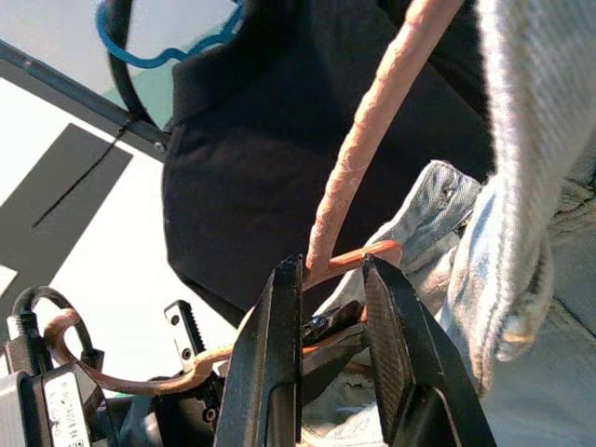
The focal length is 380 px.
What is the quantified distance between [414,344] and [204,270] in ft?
1.027

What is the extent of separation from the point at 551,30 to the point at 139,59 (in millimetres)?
309

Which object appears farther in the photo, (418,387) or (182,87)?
(182,87)

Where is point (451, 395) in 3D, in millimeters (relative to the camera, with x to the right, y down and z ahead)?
(26, 30, 64)

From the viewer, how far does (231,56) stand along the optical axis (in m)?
0.282

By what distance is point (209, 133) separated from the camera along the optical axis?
1.056 ft

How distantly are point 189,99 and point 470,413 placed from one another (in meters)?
0.303

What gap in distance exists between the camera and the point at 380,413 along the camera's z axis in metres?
0.078

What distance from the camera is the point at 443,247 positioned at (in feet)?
0.462

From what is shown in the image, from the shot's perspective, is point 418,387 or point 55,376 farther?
point 55,376

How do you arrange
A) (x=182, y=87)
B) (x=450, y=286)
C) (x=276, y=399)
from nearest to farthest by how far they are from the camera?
(x=276, y=399) < (x=450, y=286) < (x=182, y=87)

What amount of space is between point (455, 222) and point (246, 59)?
0.702ft

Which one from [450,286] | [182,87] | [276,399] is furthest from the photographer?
[182,87]

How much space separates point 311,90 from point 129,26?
0.157 metres

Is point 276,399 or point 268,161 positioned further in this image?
point 268,161

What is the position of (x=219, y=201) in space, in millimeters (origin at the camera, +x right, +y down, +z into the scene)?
(-73, -15, 344)

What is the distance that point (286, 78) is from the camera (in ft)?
0.965

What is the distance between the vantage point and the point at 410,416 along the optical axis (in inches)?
2.64

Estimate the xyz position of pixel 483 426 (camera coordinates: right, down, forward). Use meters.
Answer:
(0.031, 0.035, 0.062)

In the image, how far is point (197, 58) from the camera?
0.289 metres

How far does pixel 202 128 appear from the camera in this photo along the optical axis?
0.321 meters

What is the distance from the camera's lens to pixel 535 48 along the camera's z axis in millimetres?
64
